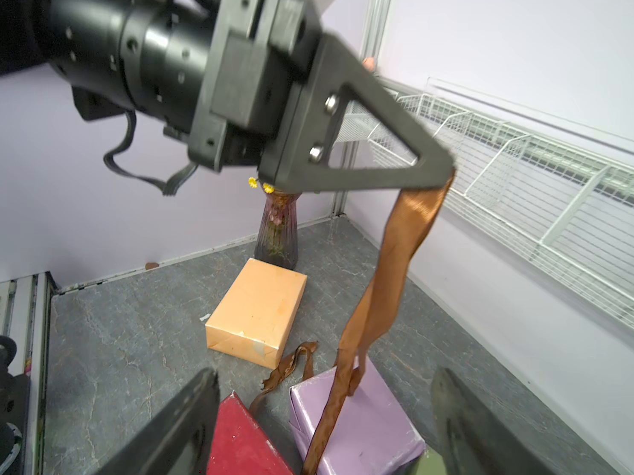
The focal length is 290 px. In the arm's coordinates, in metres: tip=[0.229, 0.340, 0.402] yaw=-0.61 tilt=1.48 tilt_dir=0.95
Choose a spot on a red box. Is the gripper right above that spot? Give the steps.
Red box: at (248, 462)
Going straight down, the gripper lands: below the image
Offset right in the image ≈ -0.041 m
Offset up in the image ≈ 0.090 m
Image right, in the arm's axes = (cos(yaw), sin(yaw)) = (cos(-0.61), sin(-0.61)) = (0.820, -0.573)
Image up, in the arm's axes = (-sin(yaw), cos(yaw)) = (0.573, 0.820)
Move = offset right × image right + offset up × image up = -0.041 × (0.820, -0.573) + 0.090 × (0.573, 0.820) = (0.018, 0.097) m
Goal = tip + move = (0.229, 0.340) + (0.018, 0.097) = (0.247, 0.437) m
Length of the move = √(0.018² + 0.097²) = 0.099 m
Lined up (within 0.02 m)? 0.099 ≥ 0.02, so no
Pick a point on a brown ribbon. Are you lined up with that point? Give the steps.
Brown ribbon: at (419, 205)
Going straight down, the gripper lands: below the image
Offset right in the image ≈ 0.034 m
Offset up in the image ≈ 0.056 m
Image right, in the arm's axes = (cos(yaw), sin(yaw)) = (cos(-0.61), sin(-0.61)) = (0.820, -0.573)
Image up, in the arm's axes = (-sin(yaw), cos(yaw)) = (0.573, 0.820)
Move = offset right × image right + offset up × image up = 0.034 × (0.820, -0.573) + 0.056 × (0.573, 0.820) = (0.060, 0.026) m
Goal = tip + move = (0.229, 0.340) + (0.060, 0.026) = (0.289, 0.366) m
Length of the move = √(0.060² + 0.026²) = 0.065 m
Lined up (within 0.02 m)? 0.065 ≥ 0.02, so no
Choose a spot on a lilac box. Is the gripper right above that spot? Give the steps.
Lilac box: at (376, 441)
Going straight down, the gripper lands: below the image
Offset right in the image ≈ 0.115 m
Offset up in the image ≈ 0.120 m
Image right, in the arm's axes = (cos(yaw), sin(yaw)) = (cos(-0.61), sin(-0.61)) = (0.820, -0.573)
Image up, in the arm's axes = (-sin(yaw), cos(yaw)) = (0.573, 0.820)
Move = offset right × image right + offset up × image up = 0.115 × (0.820, -0.573) + 0.120 × (0.573, 0.820) = (0.163, 0.033) m
Goal = tip + move = (0.229, 0.340) + (0.163, 0.033) = (0.392, 0.373) m
Length of the move = √(0.163² + 0.033²) = 0.166 m
Lined up (within 0.02 m)? 0.166 ≥ 0.02, so no
